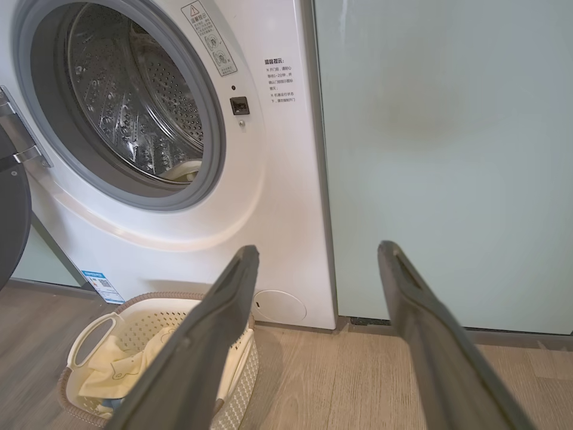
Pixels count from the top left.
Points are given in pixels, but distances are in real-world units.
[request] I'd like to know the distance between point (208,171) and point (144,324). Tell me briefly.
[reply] Roughly 377 millimetres.
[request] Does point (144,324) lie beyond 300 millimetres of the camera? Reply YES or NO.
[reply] YES
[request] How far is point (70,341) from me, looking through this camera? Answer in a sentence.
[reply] It's 760 millimetres away.
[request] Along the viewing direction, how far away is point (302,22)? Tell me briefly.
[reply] Depth: 295 millimetres.
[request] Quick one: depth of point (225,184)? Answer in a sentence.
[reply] The camera is 475 millimetres from point (225,184).
